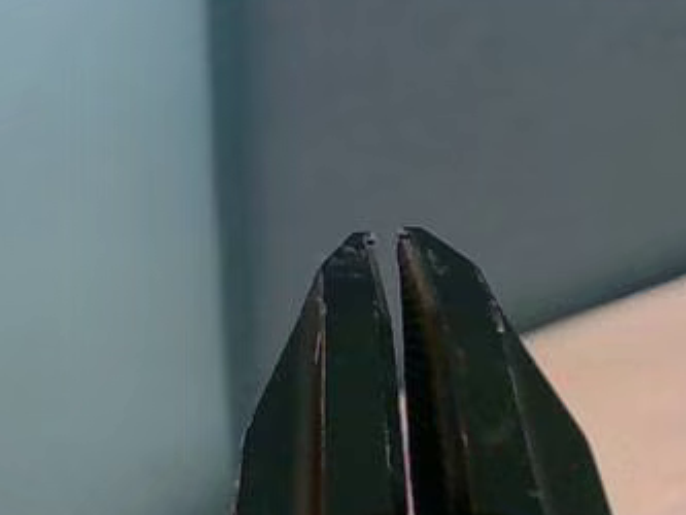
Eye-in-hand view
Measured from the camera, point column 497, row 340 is 8 centimetres away.
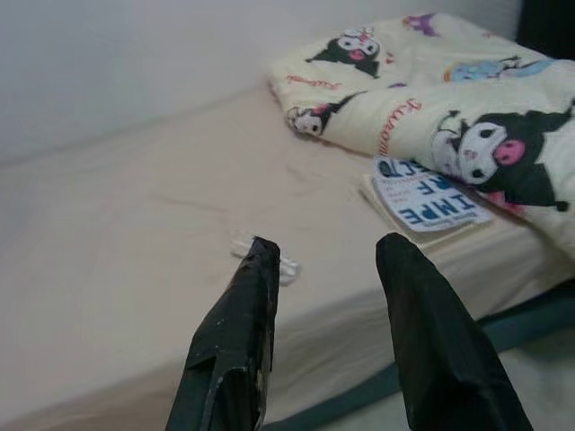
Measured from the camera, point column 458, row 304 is 7 centimetres away.
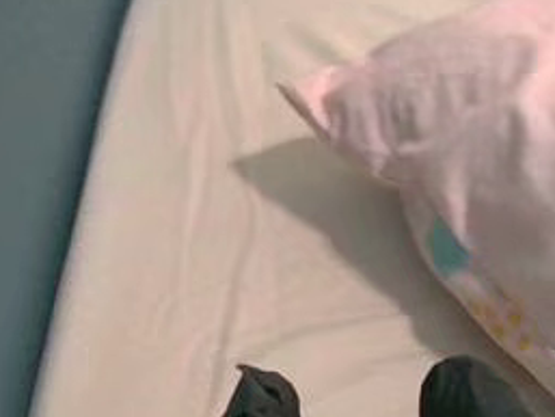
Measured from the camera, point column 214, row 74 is 79 centimetres away.
